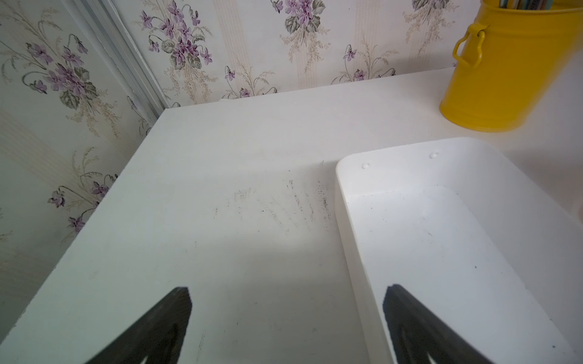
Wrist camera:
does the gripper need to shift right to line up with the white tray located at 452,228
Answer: Yep
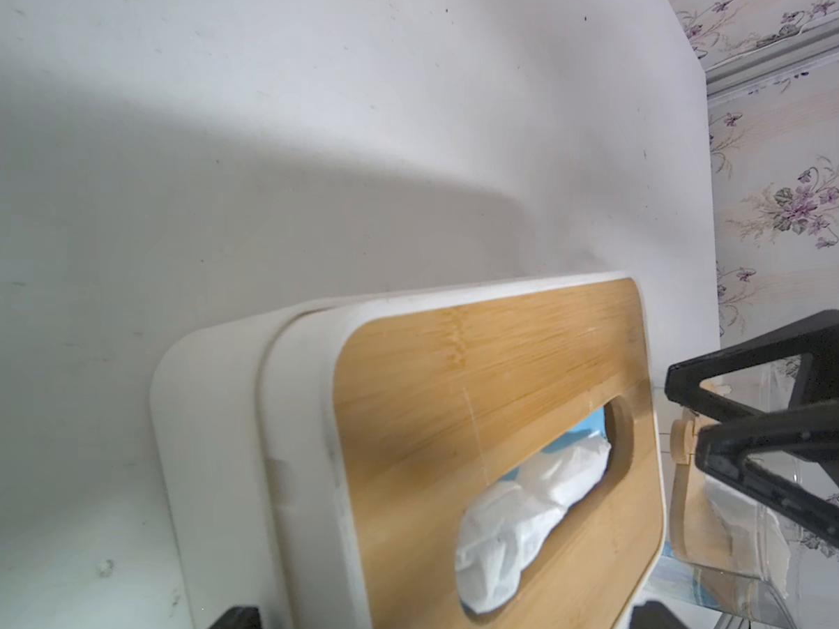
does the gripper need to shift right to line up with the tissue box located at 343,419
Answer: Nope
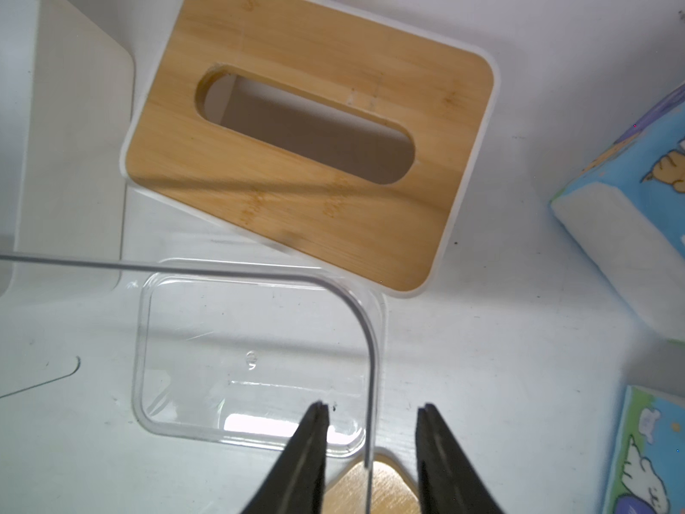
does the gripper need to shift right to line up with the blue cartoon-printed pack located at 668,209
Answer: Yep
